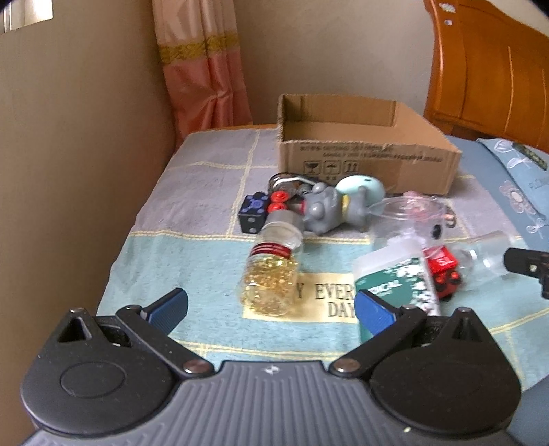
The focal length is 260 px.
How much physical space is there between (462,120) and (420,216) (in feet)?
2.574

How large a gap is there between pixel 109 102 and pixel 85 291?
1.383ft

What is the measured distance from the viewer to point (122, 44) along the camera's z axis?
1.346 ft

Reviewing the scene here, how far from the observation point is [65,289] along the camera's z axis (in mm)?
367

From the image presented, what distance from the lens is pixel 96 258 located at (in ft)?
1.520

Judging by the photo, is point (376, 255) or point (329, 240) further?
point (329, 240)

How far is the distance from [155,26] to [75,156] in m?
0.417

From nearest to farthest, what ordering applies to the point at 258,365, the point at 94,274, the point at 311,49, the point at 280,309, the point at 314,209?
the point at 258,365, the point at 280,309, the point at 314,209, the point at 94,274, the point at 311,49

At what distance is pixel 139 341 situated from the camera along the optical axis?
70 millimetres

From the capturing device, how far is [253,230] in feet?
0.891

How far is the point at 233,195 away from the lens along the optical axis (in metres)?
0.326

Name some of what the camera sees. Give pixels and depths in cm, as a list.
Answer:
- checked cloth (192,192): 33.1 cm
- green-labelled white bottle (395,278): 16.7 cm

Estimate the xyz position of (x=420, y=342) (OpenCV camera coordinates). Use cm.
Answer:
(6.0, 4.5, 8.3)

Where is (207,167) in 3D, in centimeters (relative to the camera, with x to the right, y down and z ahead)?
(-9.8, -9.5, 37.5)

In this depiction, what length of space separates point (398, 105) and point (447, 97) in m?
0.434

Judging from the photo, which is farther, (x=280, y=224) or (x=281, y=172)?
(x=281, y=172)

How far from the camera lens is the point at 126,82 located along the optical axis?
18.59 inches

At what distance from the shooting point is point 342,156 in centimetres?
27.7
